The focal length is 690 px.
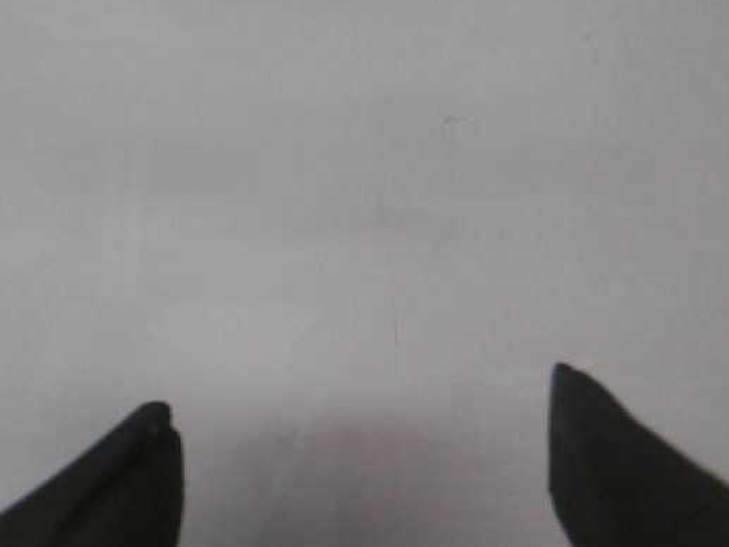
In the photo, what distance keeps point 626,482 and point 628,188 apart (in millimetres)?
207

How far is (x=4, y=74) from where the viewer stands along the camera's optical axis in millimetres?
266

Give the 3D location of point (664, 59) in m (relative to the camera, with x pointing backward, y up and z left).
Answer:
(-0.252, 0.077, -0.108)

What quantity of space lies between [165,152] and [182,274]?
55 mm

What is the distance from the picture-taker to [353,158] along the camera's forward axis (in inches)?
10.87

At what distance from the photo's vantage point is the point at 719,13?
0.24 metres

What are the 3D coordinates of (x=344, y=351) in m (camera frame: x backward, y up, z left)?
(-0.319, -0.036, 0.009)

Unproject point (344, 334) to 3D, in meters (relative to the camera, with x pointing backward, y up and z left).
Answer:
(-0.316, -0.028, 0.009)

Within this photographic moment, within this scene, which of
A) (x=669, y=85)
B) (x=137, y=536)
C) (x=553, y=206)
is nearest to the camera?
(x=137, y=536)

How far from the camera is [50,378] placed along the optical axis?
33.4 centimetres

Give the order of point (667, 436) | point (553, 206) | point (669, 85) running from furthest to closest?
point (667, 436), point (553, 206), point (669, 85)

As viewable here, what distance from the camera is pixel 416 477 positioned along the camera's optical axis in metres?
0.35

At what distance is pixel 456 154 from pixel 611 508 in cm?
19.4

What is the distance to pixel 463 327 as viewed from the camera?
311mm

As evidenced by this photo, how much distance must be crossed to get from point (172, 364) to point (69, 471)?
0.24m

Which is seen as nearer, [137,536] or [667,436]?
[137,536]

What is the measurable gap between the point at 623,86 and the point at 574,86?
0.02 metres

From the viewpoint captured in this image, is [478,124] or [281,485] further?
[281,485]

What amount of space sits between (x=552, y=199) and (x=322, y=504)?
0.20 metres

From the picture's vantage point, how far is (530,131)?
0.875 ft

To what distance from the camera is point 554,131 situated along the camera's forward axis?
26.6 centimetres

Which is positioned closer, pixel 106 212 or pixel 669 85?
pixel 669 85

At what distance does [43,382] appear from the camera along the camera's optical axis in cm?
33.5
